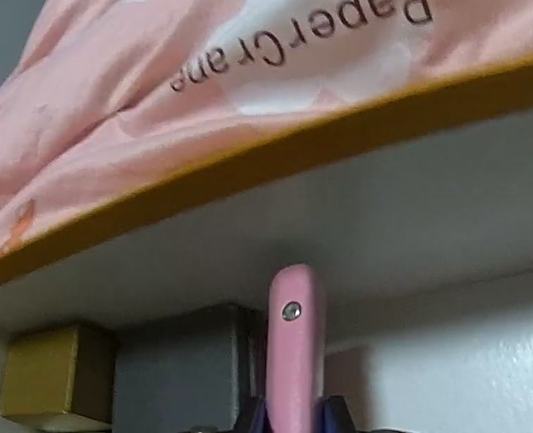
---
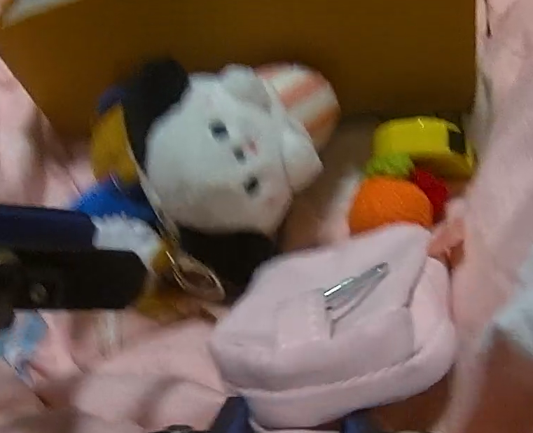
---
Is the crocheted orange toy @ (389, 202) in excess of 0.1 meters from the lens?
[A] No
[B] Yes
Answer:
B
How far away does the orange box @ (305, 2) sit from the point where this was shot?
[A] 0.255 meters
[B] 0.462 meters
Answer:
A
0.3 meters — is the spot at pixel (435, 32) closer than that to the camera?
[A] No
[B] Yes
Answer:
B
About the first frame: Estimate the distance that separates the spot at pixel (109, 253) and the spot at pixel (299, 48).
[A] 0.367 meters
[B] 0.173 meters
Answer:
B
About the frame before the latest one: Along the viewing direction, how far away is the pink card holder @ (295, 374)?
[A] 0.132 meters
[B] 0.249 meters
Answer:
A
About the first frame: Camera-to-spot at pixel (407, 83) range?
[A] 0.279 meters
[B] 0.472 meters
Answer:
A
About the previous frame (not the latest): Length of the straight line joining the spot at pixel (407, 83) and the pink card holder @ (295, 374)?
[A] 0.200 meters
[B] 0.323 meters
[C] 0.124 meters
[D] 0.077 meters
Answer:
A
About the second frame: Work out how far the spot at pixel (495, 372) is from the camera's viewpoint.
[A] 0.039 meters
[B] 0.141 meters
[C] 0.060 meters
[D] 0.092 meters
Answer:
B
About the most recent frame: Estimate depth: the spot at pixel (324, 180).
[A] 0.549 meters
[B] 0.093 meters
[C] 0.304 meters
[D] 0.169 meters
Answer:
C
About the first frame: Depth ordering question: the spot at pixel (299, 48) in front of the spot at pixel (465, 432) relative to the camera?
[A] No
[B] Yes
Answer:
A
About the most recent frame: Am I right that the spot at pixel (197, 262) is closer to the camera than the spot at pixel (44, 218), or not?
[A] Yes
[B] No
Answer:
B
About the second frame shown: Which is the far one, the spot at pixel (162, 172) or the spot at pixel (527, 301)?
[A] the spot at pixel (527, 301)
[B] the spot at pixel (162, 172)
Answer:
B
